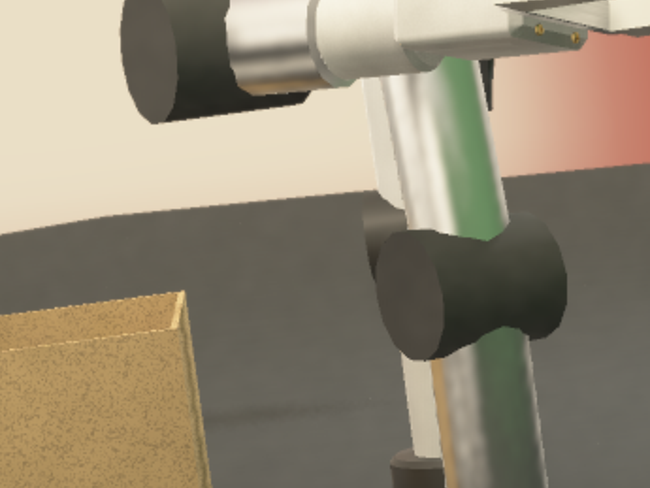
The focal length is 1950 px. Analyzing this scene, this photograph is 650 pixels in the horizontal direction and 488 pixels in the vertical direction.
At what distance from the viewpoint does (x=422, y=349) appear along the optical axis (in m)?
1.035

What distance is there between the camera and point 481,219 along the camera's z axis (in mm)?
1034

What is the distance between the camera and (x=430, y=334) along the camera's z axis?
1.026 m

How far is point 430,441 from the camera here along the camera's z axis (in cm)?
137.3

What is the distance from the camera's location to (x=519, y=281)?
3.380 ft
